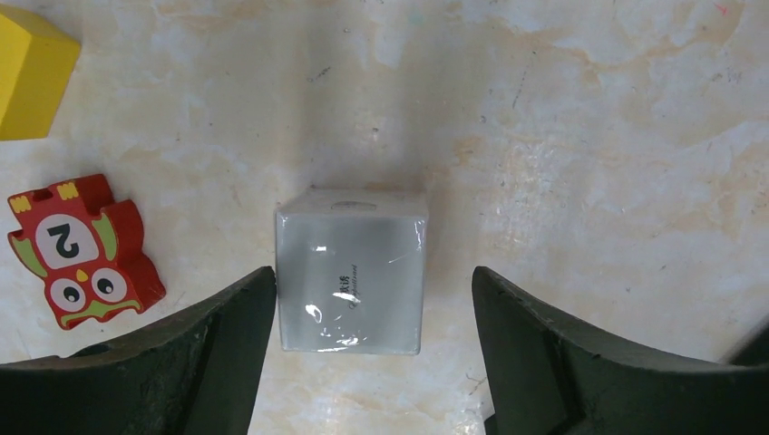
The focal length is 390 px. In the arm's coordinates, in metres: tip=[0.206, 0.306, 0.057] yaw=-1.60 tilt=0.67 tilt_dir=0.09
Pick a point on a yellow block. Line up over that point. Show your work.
Yellow block: pixel (27, 82)
Spot straight below the gripper: (374, 274)
Error right in the image ≈ -0.148 m
Error up in the image ≈ 0.073 m
Image right, in the arm's axes = (cos(yaw), sin(yaw)) = (cos(-1.60), sin(-1.60)) = (-0.029, -1.000)
Image up, in the arm's axes = (-sin(yaw), cos(yaw)) = (1.000, -0.029)
Move = error right · image right + error up · image up = -0.148 · (-0.029, -1.000) + 0.073 · (1.000, -0.029) = (0.077, 0.146) m
Target = tip + move = (0.206, 0.306) + (0.077, 0.146) = (0.283, 0.452) m
Distance to move = √(0.077² + 0.146²) = 0.165 m
Already lined up (within 0.02 m)? 0.165 ≥ 0.02, so no
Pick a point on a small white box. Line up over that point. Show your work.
Small white box: pixel (350, 254)
Spot straight below the gripper: (374, 274)
Error right in the image ≈ -0.007 m
Error up in the image ≈ 0.011 m
Image right, in the arm's axes = (cos(yaw), sin(yaw)) = (cos(-1.60), sin(-1.60)) = (-0.029, -1.000)
Image up, in the arm's axes = (-sin(yaw), cos(yaw)) = (1.000, -0.029)
Move = error right · image right + error up · image up = -0.007 · (-0.029, -1.000) + 0.011 · (1.000, -0.029) = (0.011, 0.007) m
Target = tip + move = (0.206, 0.306) + (0.011, 0.007) = (0.217, 0.313) m
Distance to move = √(0.011² + 0.007²) = 0.013 m
Already lined up (within 0.02 m)? 0.013 < 0.02, so yes
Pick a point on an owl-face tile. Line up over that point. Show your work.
Owl-face tile: pixel (82, 249)
Spot straight below the gripper: (374, 274)
Error right in the image ≈ -0.141 m
Error up in the image ≈ -0.001 m
Image right, in the arm's axes = (cos(yaw), sin(yaw)) = (cos(-1.60), sin(-1.60)) = (-0.029, -1.000)
Image up, in the arm's axes = (-sin(yaw), cos(yaw)) = (1.000, -0.029)
Move = error right · image right + error up · image up = -0.141 · (-0.029, -1.000) + (-0.001) · (1.000, -0.029) = (0.003, 0.141) m
Target = tip + move = (0.206, 0.306) + (0.003, 0.141) = (0.209, 0.447) m
Distance to move = √(0.003² + 0.141²) = 0.141 m
Already lined up (within 0.02 m)? 0.141 ≥ 0.02, so no
